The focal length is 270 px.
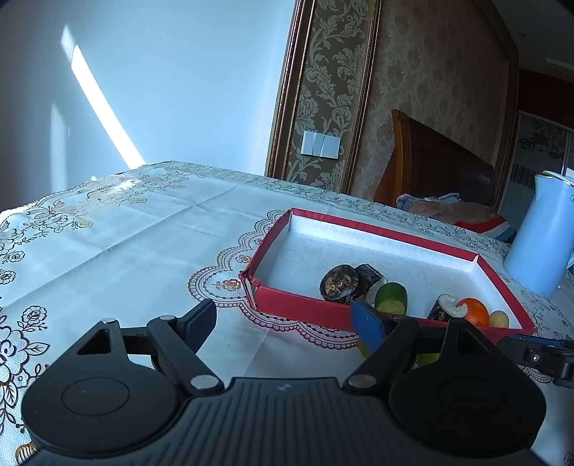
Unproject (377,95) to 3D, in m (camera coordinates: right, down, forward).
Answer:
(0.435, -0.664, 1.068)

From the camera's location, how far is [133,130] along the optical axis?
2.354ft

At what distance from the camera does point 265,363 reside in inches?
6.86

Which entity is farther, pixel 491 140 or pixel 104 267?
pixel 491 140

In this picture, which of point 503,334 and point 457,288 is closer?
point 503,334

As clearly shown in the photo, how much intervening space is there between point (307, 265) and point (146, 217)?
0.779 feet

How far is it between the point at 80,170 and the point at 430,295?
0.98 metres

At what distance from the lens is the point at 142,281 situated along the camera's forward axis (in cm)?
22.6

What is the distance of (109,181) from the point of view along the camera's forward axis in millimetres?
475

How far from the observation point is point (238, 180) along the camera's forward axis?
24.38 inches

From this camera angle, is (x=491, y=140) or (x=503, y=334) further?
(x=491, y=140)

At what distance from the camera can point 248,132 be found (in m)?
0.88

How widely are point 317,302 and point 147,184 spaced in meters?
0.45

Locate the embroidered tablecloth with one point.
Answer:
(144, 229)

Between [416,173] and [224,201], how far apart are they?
1109 millimetres

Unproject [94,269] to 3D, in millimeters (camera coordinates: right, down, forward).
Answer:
(-191, 31, 221)

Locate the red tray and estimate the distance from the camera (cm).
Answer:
[287, 305], 20.9 cm

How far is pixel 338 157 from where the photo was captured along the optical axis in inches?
41.10

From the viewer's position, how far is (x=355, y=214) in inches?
20.48
